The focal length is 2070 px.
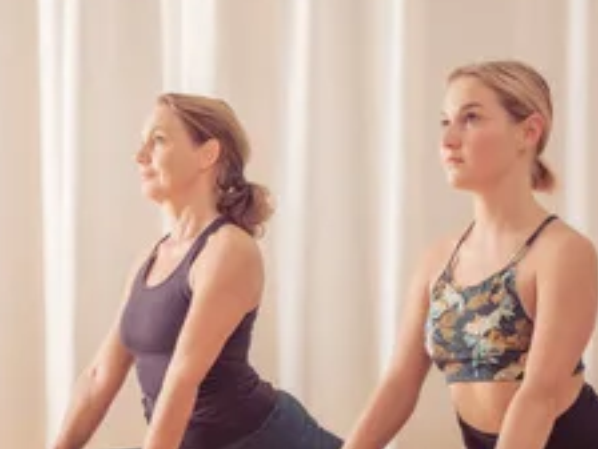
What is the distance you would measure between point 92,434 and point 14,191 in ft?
2.16

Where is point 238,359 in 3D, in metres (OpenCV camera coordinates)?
(-0.11, 0.24, 3.65)

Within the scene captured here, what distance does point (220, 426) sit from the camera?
11.9ft

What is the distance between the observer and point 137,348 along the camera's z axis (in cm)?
370

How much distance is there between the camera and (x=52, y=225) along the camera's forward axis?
4.26 m

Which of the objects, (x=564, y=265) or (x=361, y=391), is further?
(x=361, y=391)

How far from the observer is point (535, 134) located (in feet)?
10.0

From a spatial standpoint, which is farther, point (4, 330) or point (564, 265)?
point (4, 330)

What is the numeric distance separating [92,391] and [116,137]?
2.21 ft

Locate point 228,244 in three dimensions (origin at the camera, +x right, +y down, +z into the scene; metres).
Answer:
(-0.12, 0.03, 3.54)

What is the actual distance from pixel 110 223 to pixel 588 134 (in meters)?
1.00

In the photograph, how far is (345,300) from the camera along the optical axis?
14.0ft

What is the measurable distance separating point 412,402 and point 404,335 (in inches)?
4.1

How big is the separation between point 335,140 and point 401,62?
0.21m

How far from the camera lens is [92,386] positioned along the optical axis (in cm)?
378

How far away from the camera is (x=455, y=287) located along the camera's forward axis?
3.06 m

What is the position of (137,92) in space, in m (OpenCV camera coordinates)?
(-0.33, -0.27, 4.25)

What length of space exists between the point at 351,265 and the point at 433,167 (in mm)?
264

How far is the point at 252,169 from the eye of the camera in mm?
4252

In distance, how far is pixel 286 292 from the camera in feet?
14.0

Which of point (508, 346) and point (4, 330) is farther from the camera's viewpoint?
point (4, 330)
